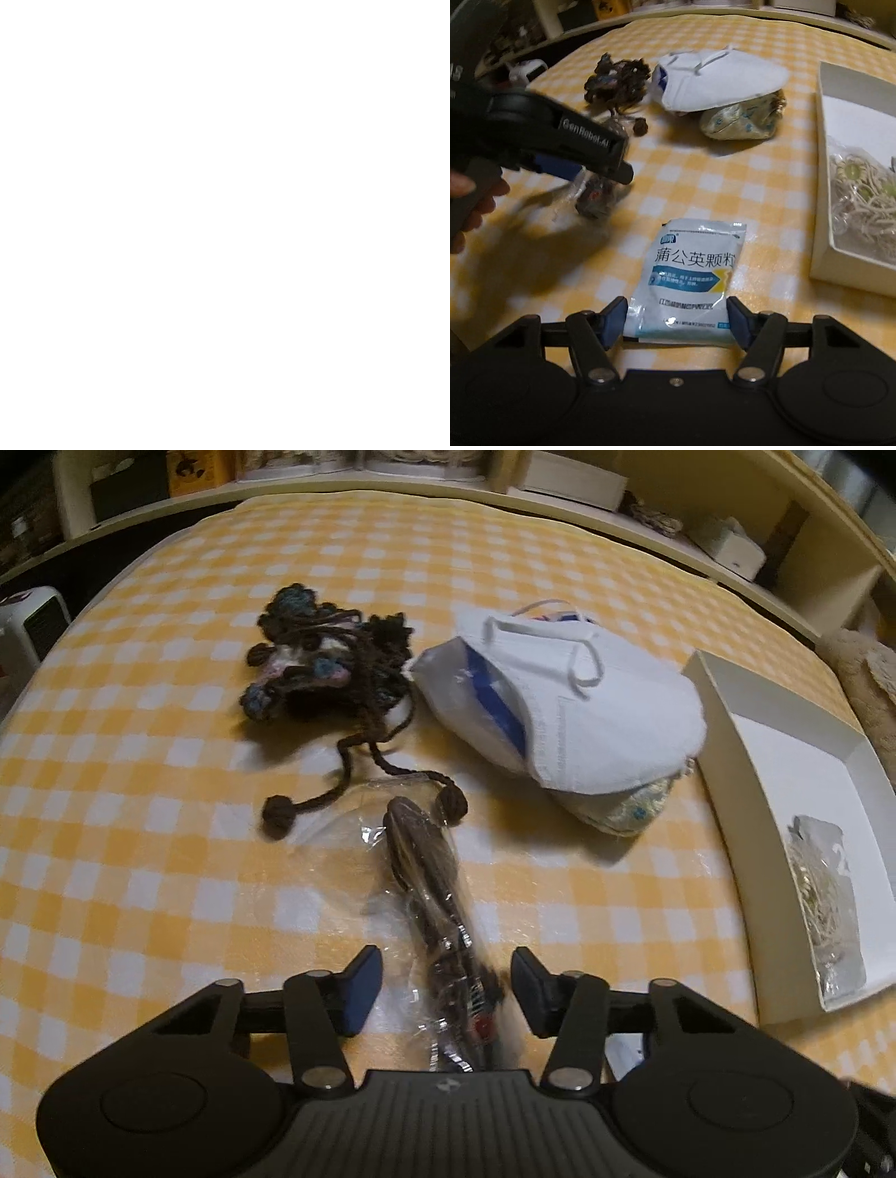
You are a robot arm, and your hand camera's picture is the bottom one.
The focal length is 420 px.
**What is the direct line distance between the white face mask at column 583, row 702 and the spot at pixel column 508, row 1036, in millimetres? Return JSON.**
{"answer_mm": 152}

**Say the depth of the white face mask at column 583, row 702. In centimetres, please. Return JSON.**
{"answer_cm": 17.9}

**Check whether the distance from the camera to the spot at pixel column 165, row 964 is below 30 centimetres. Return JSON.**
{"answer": true}

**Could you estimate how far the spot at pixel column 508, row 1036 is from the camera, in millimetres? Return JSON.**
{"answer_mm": 158}

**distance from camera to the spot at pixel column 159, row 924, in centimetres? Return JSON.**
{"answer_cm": 14.9}

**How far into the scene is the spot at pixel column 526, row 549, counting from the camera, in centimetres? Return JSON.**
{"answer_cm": 34.4}

